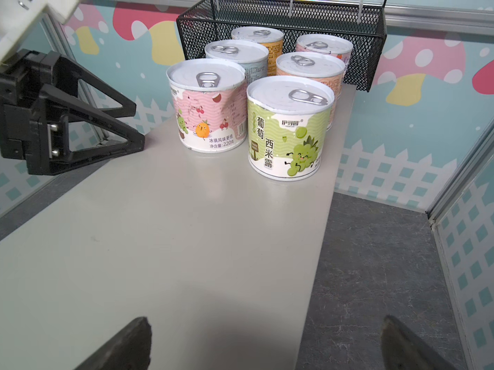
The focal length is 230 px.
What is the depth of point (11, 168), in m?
0.677
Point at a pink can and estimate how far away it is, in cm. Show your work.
Location: (206, 82)
Edges: (204, 58), (216, 152)
Size in the image = √((216 − 204)² + (152 − 58)²) = 95 px
Physical size ≈ 9.5 cm
Distance from the camera = focal length × physical size / size in the image = 230 × 9.5 / 95 = 23.0 cm
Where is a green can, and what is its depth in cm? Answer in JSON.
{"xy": [290, 102], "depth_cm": 19.2}
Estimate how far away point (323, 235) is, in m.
0.177
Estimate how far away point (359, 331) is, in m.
0.460
